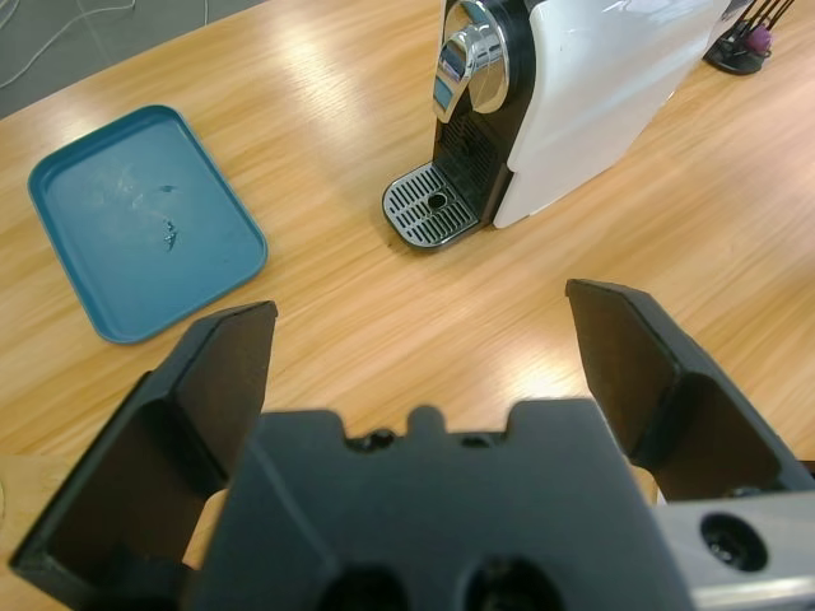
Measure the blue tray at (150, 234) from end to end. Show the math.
Real span ~ 17.2 cm
Opposite edges: (63, 267), (220, 175)
Span in the image = sqrt((220 - 63)**2 + (267 - 175)**2) = 182 px
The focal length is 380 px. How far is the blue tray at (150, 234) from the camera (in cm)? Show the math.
Distance = focal length * real span / span in the image = 380 * 17.2 / 182 = 35.9 cm
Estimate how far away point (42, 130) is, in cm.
40.2
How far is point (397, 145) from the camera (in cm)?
42.2
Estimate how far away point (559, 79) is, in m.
0.226
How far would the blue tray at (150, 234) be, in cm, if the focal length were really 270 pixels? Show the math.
Distance = focal length * real span / span in the image = 270 * 17.2 / 182 = 25.5 cm
